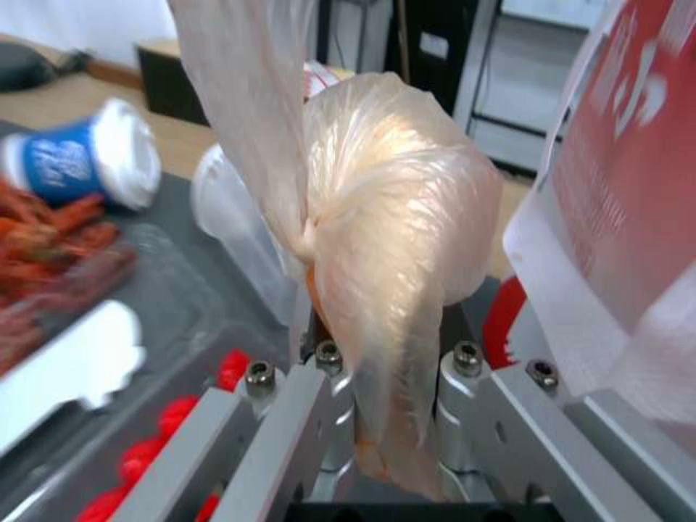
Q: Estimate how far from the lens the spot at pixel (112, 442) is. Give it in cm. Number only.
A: 23.2
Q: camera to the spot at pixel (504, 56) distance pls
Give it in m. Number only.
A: 2.442
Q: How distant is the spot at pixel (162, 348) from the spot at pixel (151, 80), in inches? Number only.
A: 17.4
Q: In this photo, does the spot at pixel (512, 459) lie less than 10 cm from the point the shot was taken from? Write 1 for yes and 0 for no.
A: 1
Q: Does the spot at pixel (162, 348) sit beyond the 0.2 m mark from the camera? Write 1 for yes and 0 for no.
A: 1
